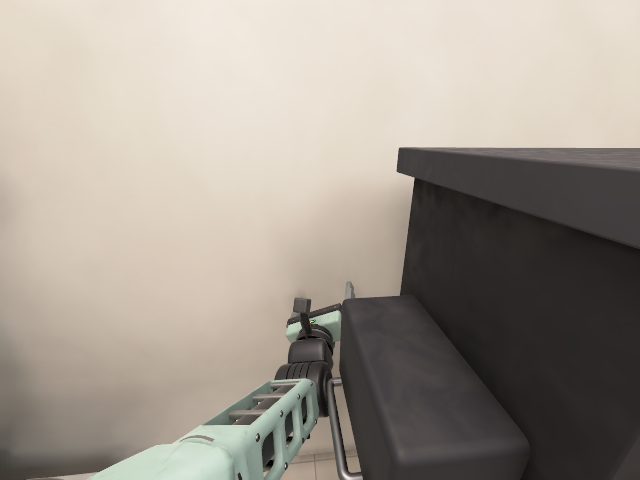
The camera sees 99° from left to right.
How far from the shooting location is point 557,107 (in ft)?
1.788

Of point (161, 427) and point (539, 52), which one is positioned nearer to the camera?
point (539, 52)

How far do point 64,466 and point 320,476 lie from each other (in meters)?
0.701

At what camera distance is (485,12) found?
47.5 cm

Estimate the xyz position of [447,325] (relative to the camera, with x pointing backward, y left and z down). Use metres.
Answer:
(-0.316, -0.148, 0.099)

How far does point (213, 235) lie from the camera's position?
0.562 meters

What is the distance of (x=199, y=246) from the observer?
56.7 cm

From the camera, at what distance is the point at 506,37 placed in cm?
49.2

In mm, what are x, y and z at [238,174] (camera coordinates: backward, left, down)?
(-525, 157, -126)

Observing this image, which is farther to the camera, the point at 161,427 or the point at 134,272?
the point at 161,427

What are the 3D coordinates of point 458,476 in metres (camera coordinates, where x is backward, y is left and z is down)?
(-0.208, -0.106, 0.181)

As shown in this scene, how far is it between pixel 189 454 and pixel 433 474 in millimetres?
176

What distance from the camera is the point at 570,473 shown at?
0.584 ft

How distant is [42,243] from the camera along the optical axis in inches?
20.91

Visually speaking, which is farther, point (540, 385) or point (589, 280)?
point (540, 385)

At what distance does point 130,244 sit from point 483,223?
0.612m

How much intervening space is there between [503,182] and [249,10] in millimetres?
475

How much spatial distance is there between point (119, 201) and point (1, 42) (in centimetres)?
27.4

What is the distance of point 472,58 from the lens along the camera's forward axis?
1.633 feet

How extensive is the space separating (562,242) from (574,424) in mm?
117

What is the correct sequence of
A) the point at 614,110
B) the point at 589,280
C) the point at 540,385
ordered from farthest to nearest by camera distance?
the point at 614,110 > the point at 540,385 > the point at 589,280

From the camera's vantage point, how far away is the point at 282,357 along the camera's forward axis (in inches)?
27.21

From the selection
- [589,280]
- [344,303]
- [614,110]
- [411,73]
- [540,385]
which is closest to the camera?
[589,280]
